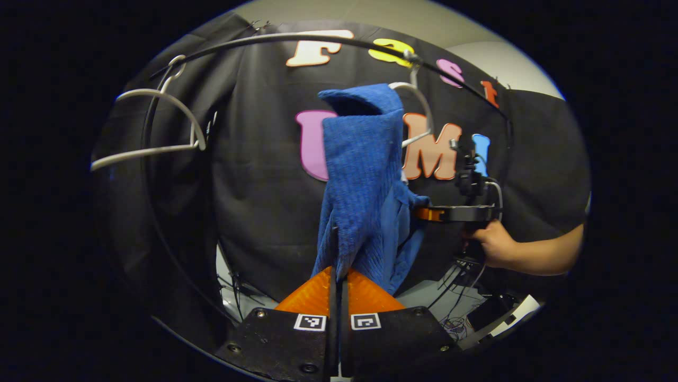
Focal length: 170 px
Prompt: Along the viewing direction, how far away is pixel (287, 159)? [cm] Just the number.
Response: 52.3

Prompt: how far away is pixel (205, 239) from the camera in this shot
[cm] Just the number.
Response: 44.5

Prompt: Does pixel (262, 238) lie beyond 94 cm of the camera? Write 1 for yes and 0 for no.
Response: 0

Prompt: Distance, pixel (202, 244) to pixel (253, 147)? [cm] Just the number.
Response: 42.9

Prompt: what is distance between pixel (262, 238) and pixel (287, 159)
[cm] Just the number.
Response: 33.1

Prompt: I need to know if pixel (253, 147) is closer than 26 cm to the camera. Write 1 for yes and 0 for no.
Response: 0

